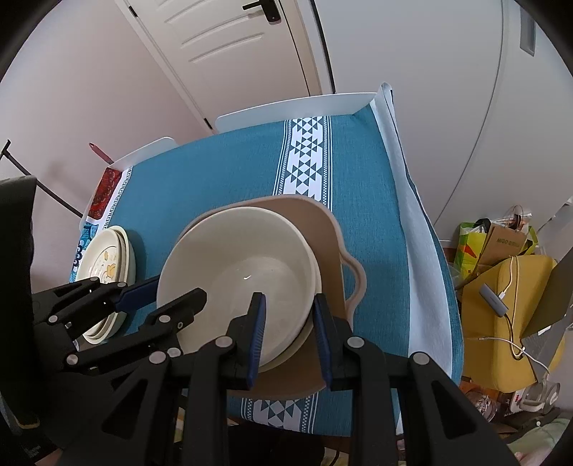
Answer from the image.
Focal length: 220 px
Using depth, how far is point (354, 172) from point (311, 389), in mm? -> around 223 millimeters
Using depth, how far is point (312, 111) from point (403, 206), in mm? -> around 211 millimeters
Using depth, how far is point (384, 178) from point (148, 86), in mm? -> around 1412 millimeters
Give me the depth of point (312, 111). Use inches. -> around 11 inches
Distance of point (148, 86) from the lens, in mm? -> around 863 millimeters
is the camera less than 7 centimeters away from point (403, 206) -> no
